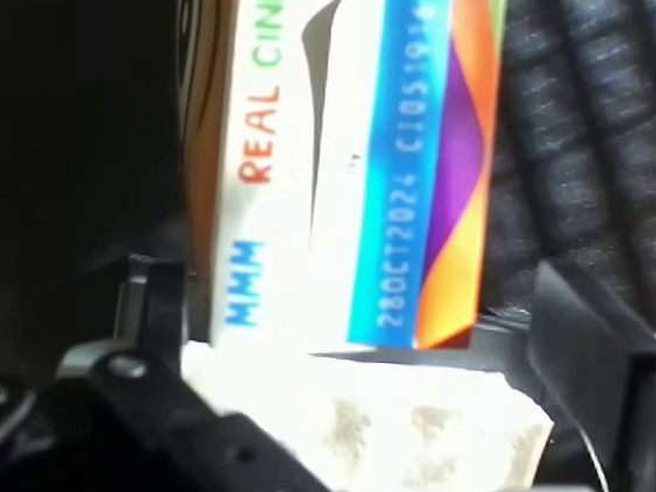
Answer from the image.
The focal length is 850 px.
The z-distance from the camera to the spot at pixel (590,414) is 15 centimeters.
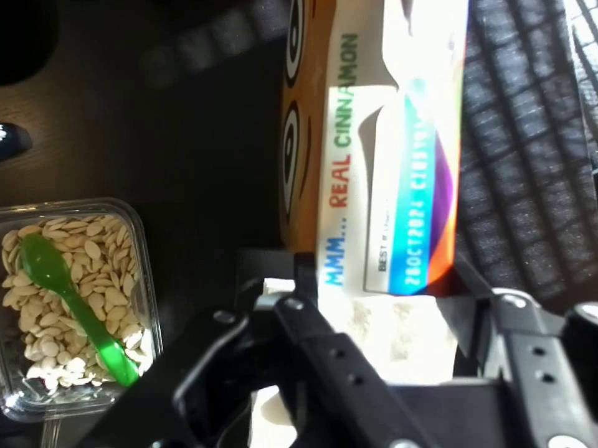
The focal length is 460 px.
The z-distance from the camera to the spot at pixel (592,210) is 46 centimeters.
